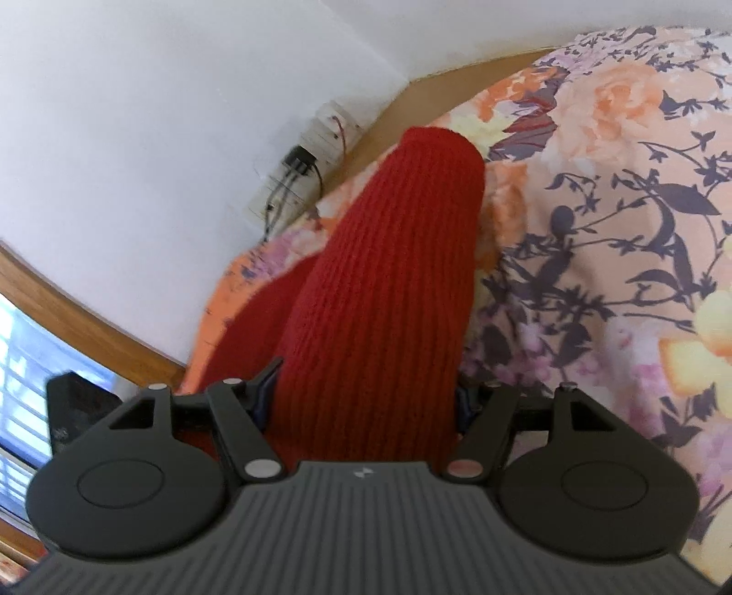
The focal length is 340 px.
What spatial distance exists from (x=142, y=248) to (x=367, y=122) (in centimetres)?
49.7

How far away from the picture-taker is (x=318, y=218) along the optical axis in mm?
468

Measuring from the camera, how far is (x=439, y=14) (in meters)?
0.377

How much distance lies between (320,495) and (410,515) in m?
0.015

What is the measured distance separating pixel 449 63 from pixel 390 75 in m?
0.157

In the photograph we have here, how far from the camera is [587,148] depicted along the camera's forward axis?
19.3 centimetres

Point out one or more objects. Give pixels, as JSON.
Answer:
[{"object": "garment", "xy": [389, 298]}, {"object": "white wall socket plate", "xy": [316, 151]}]

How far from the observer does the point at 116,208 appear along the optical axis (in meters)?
0.482

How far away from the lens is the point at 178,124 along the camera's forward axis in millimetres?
483

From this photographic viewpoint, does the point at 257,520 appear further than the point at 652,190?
No

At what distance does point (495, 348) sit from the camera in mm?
178

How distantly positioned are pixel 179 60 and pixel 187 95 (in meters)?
0.076

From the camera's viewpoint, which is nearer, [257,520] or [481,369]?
[257,520]

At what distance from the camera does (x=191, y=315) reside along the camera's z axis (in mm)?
612

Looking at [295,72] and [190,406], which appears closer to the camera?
[190,406]

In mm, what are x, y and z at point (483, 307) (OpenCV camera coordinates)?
(71, 13, 200)

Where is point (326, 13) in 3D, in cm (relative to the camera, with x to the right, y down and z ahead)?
(-7.9, -52.8, 49.8)

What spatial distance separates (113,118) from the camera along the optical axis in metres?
0.419
